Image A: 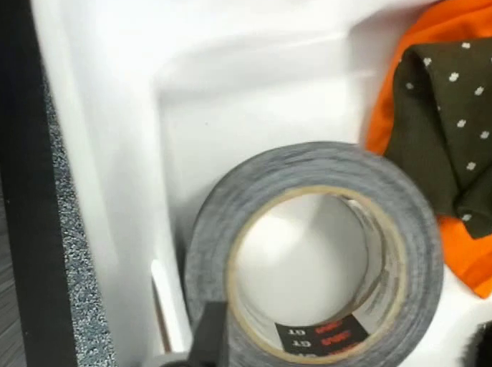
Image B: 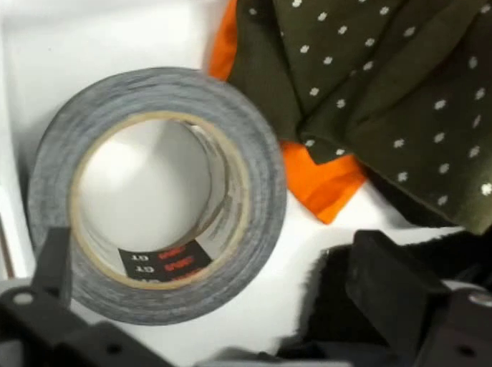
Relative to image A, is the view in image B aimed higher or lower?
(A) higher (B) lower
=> (B)
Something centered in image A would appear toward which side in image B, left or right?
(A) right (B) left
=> (B)
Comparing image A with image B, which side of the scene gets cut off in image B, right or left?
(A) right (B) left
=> (B)
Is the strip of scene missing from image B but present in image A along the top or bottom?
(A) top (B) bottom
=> (A)
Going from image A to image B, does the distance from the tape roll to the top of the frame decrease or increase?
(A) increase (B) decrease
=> (B)
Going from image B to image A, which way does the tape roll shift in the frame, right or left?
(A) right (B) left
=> (A)
